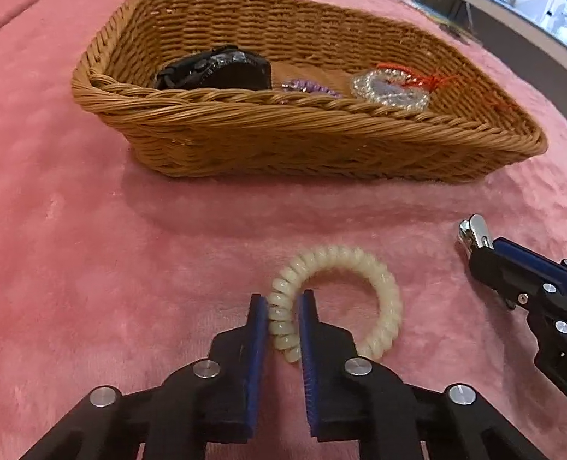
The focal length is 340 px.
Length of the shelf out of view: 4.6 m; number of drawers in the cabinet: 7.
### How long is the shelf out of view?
The shelf out of view is 4.6 m long.

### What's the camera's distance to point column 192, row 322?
11.9 cm

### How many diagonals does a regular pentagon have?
A regular pentagon has five diagonals.

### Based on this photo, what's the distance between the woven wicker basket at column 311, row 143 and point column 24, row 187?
14.8 cm

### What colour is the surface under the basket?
Pinkish red

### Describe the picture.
A black gripper is positioned over a pale coiled ring on a pinkish surface, with a brown basket holding a few small items behind it.

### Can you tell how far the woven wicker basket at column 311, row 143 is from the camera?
14.9 cm

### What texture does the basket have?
Woven wicker

